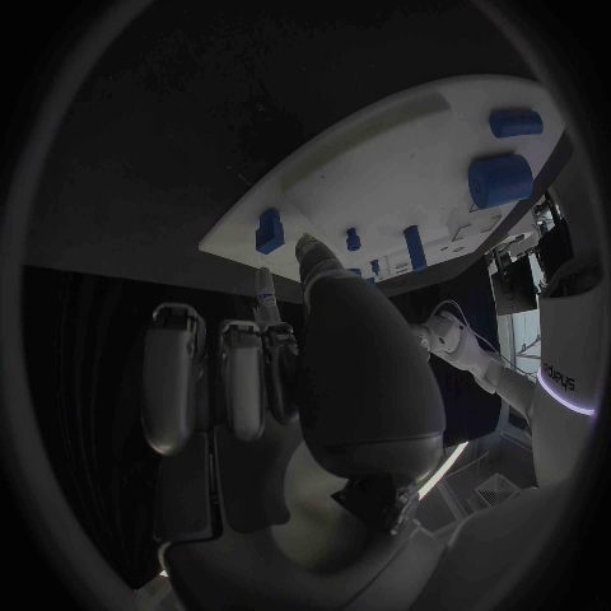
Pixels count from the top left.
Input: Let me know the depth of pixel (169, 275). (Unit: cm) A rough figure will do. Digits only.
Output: 21
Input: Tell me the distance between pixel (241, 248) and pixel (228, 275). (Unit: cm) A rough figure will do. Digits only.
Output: 8
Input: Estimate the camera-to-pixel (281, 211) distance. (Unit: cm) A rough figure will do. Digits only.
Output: 14
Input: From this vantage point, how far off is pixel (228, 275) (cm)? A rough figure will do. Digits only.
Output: 25
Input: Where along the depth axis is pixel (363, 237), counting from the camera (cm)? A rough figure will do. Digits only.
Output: 17
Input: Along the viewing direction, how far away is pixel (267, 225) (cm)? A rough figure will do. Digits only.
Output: 13
